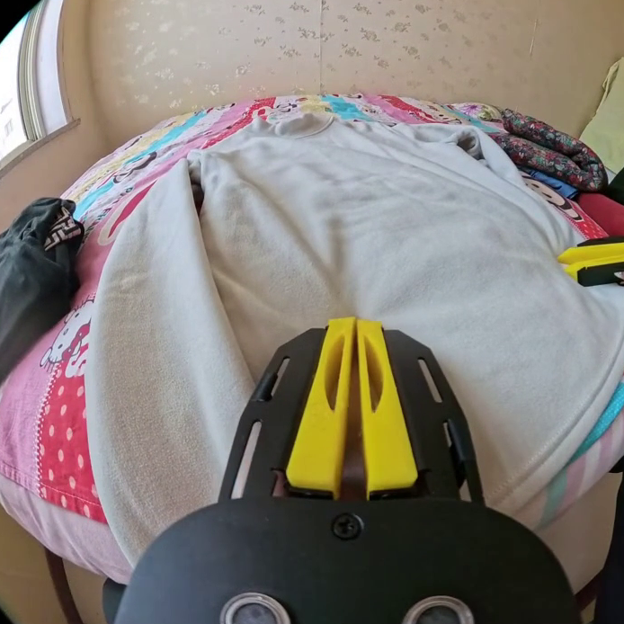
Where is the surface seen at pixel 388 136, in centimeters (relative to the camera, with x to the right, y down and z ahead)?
(14.2, -36.8, 44.1)

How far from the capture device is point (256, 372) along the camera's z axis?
0.132m

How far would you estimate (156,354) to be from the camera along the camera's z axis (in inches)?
5.61

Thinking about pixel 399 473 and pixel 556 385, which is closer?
pixel 399 473

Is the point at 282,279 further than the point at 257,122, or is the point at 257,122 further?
the point at 257,122

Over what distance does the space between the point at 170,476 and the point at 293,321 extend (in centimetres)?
11.2

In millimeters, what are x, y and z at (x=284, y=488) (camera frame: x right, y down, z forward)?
(-9, 48, 59)

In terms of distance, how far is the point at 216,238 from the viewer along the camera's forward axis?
0.199m

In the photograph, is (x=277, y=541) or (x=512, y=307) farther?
(x=512, y=307)

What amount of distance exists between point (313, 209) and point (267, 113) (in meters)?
0.832

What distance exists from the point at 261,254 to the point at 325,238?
55 millimetres

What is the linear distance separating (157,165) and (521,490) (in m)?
0.763

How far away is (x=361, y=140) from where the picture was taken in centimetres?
40.5

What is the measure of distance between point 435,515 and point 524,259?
24.2cm

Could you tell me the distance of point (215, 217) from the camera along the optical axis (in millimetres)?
215

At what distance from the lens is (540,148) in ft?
1.141

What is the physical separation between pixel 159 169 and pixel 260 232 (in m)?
0.467

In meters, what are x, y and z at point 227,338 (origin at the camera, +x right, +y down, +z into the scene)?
(-0.046, 0.014, 0.134)

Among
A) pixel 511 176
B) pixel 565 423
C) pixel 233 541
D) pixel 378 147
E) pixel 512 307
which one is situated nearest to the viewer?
pixel 233 541

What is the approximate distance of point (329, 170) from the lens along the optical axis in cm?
30.8

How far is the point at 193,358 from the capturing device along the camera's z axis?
0.446ft

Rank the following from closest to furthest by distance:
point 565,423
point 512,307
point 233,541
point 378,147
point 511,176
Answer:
point 233,541 < point 565,423 < point 512,307 < point 511,176 < point 378,147

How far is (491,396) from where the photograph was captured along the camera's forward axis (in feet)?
0.365
